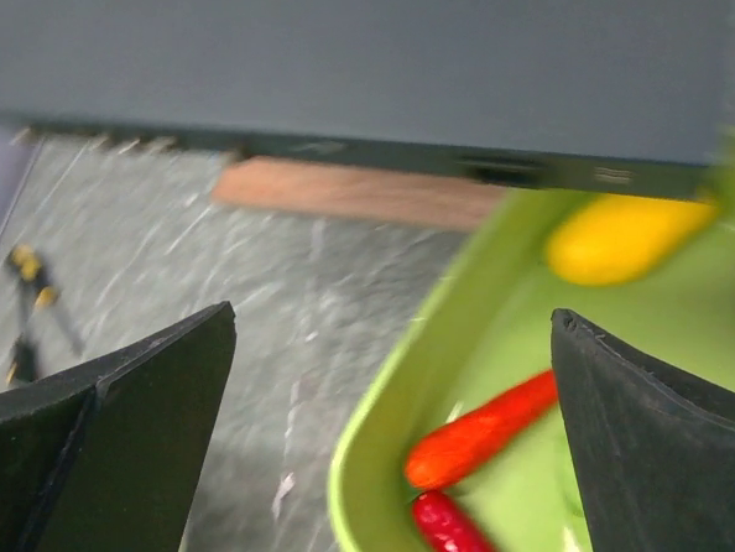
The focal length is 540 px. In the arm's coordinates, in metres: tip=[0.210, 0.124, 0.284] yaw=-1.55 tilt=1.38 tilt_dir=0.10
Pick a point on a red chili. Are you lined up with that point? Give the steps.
Red chili: pixel (437, 509)
Spot straight below the gripper: (547, 454)
Gap right in the image ≈ -0.073 m
Gap up in the image ≈ -0.034 m
Image right, in the arm's axes = (cos(yaw), sin(yaw)) = (cos(-1.55), sin(-1.55)) = (0.021, -1.000)
Image up, in the arm's axes = (-sin(yaw), cos(yaw)) = (1.000, 0.021)
Move = gap right * image right + gap up * image up = -0.073 * (0.021, -1.000) + (-0.034) * (1.000, 0.021) = (-0.036, 0.072) m
Goal = tip + move = (0.210, 0.124) + (-0.036, 0.072) = (0.174, 0.196) m
Length of the move = sqrt((-0.036)^2 + 0.072^2) = 0.080 m
Lined up (within 0.02 m)? 0.080 >= 0.02, so no
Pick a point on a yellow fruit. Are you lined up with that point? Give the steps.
Yellow fruit: pixel (620, 235)
Spot straight below the gripper: (547, 454)
Gap right in the image ≈ 0.073 m
Gap up in the image ≈ 0.132 m
Image right, in the arm's axes = (cos(yaw), sin(yaw)) = (cos(-1.55), sin(-1.55)) = (0.021, -1.000)
Image up, in the arm's axes = (-sin(yaw), cos(yaw)) = (1.000, 0.021)
Move = gap right * image right + gap up * image up = 0.073 * (0.021, -1.000) + 0.132 * (1.000, 0.021) = (0.134, -0.070) m
Goal = tip + move = (0.210, 0.124) + (0.134, -0.070) = (0.344, 0.054) m
Length of the move = sqrt(0.134^2 + (-0.070)^2) = 0.151 m
Lined up (within 0.02 m)? 0.151 >= 0.02, so no
